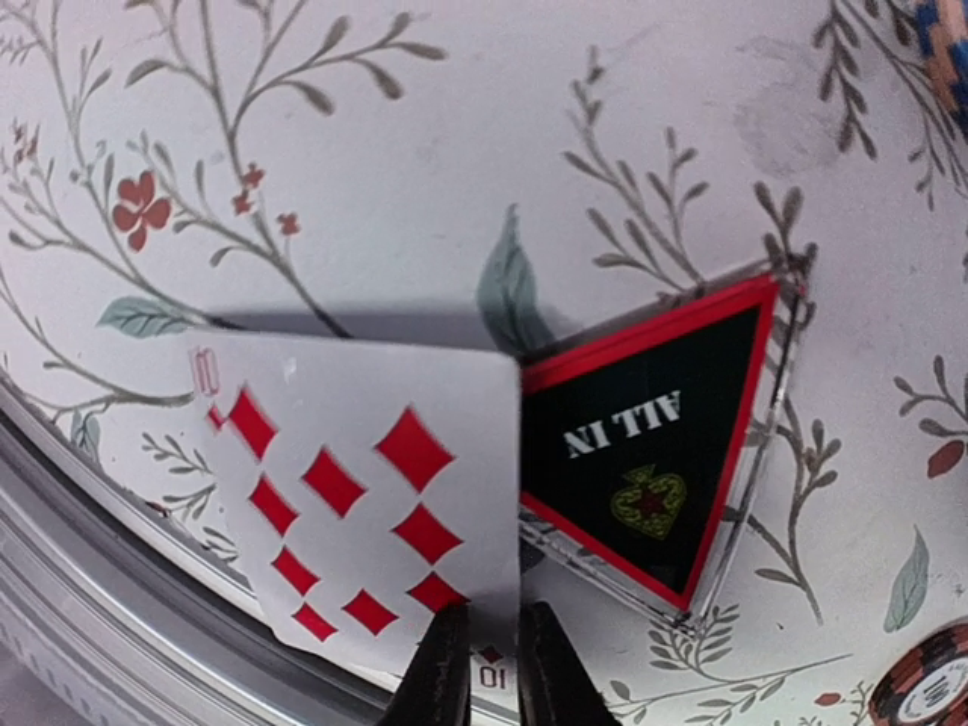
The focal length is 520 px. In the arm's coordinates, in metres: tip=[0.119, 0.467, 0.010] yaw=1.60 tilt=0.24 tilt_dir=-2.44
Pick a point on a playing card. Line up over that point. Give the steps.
Playing card: pixel (365, 457)
Spot straight below the gripper: (494, 621)
Gap right in the image: about -0.020 m
Gap up in the image: about 0.039 m
Image right, in the arm's axes = (cos(yaw), sin(yaw)) = (cos(1.60), sin(1.60)) = (-0.029, 1.000)
Image up, in the arm's axes = (-sin(yaw), cos(yaw)) = (-1.000, -0.029)
Move = gap right * image right + gap up * image up = -0.020 * (-0.029, 1.000) + 0.039 * (-1.000, -0.029) = (-0.038, -0.021) m
Goal = tip + move = (0.119, 0.467) + (-0.038, -0.021) = (0.081, 0.446) m
Length of the move = sqrt((-0.038)^2 + (-0.021)^2) = 0.043 m
Lined up already (within 0.02 m)? 0.043 >= 0.02, so no
